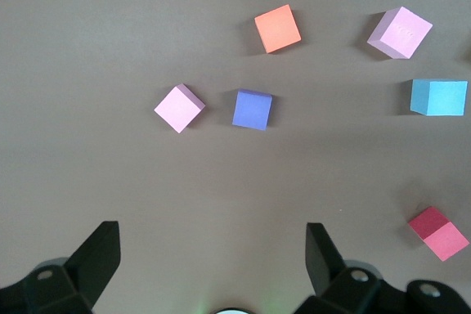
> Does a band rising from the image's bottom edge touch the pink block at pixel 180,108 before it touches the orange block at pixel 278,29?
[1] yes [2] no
1
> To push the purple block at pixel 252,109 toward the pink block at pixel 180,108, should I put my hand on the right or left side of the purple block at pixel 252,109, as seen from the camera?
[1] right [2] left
1
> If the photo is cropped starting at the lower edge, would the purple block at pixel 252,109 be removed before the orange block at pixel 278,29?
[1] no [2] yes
2
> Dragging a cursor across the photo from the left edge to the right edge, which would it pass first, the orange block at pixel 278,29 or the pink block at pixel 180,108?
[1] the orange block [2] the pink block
2
